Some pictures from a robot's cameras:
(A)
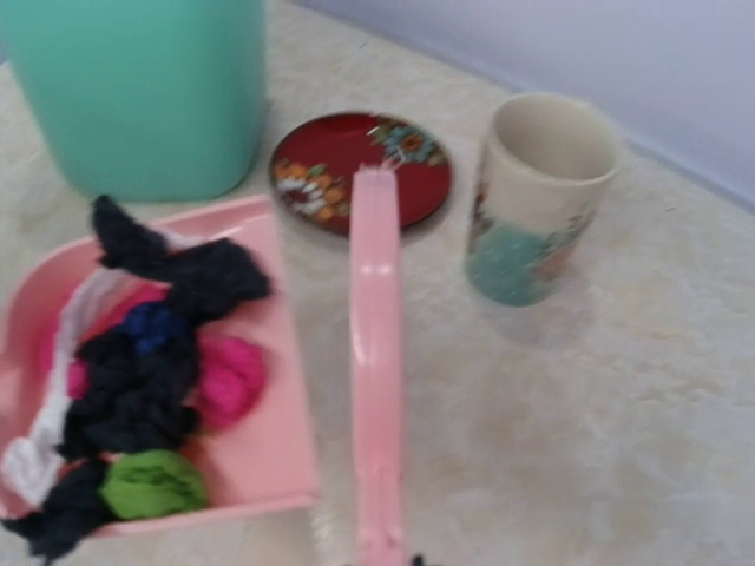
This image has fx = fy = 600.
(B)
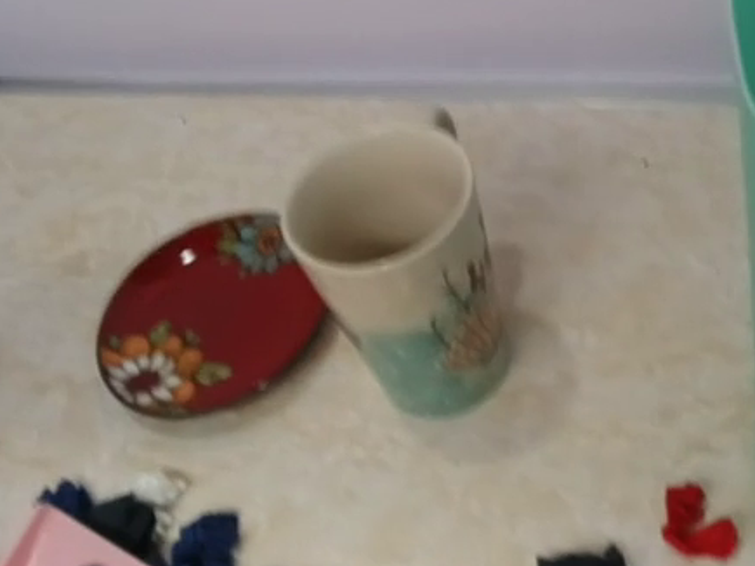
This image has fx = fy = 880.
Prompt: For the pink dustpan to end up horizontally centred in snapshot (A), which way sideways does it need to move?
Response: right

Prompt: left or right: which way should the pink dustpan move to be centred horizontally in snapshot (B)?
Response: right

